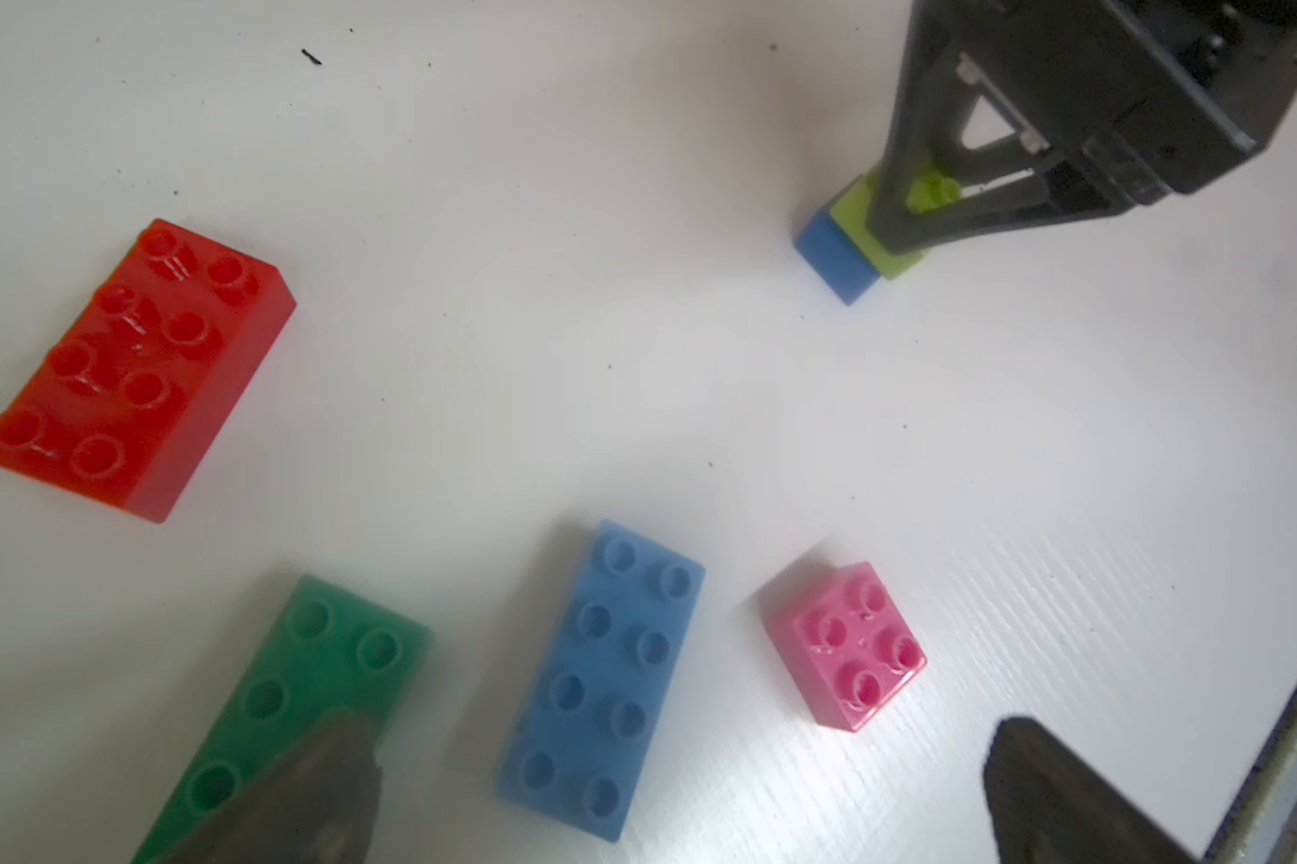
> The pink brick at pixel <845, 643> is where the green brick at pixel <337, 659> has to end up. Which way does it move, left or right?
right
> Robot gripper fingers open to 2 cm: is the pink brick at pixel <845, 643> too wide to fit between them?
yes
